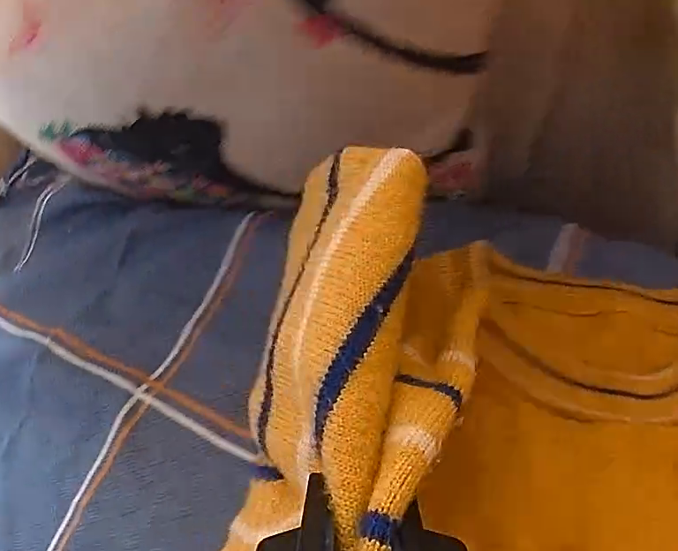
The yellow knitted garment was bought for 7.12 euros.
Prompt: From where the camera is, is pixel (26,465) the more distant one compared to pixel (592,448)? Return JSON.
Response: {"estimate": true}

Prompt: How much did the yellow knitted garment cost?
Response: It cost 7.12 euros.

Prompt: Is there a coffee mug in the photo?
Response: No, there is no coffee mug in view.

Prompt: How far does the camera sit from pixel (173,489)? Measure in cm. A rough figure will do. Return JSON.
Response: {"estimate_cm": 23}

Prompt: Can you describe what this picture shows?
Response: A dark gripper at the bottom edge is at a yellow knitted garment with navy and white stripes, which lies on a blue-grey cloth with crossing lines in front of a pale patterned cushion.

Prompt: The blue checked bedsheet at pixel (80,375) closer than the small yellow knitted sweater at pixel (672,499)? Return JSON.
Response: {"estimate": false}

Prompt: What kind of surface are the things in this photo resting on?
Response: They are resting on a blue-grey cloth, like a bedsheet, with crossing white and orange lines.

